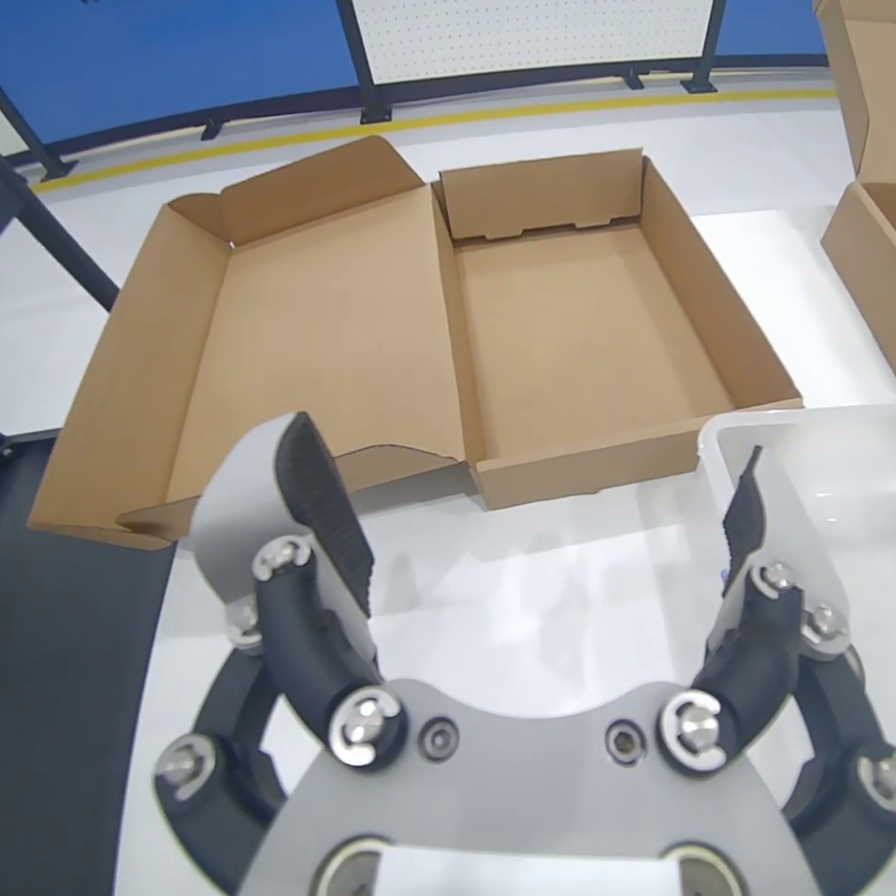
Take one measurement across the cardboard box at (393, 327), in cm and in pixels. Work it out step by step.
True span: about 46.1 cm
Edge pixels: (91, 361), (732, 289)
Apparent span = sqrt((732 - 91)^2 + (361 - 289)^2) = 645 px
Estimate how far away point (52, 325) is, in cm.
108.4
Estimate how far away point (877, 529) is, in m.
0.299
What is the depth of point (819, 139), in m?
1.325
